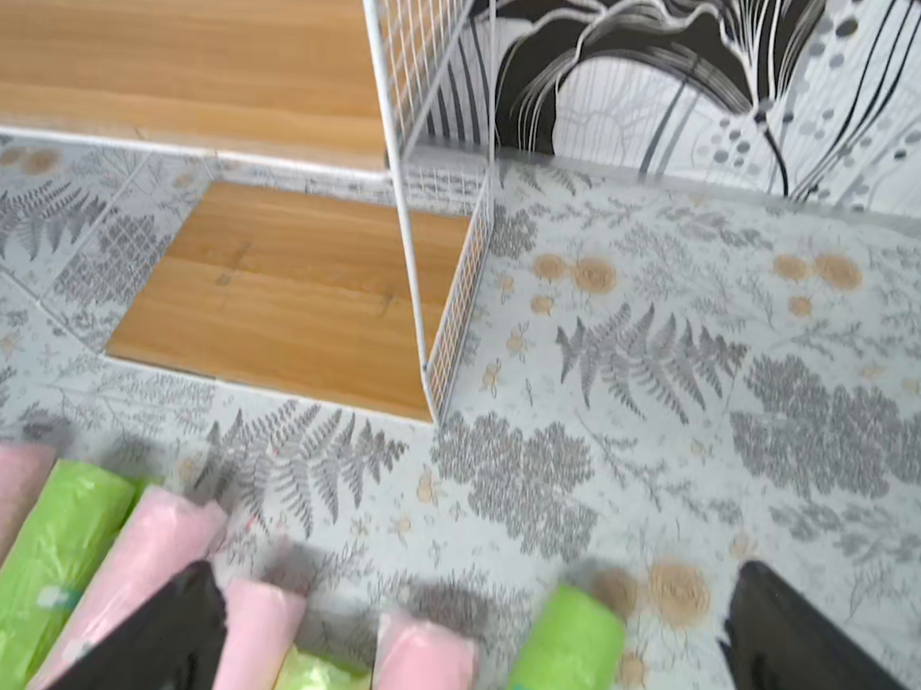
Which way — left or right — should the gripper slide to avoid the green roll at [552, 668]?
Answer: Left.
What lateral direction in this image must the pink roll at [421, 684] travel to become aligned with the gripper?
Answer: Right.
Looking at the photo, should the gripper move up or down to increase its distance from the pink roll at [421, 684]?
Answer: Up.
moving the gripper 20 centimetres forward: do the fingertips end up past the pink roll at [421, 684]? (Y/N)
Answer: Y.
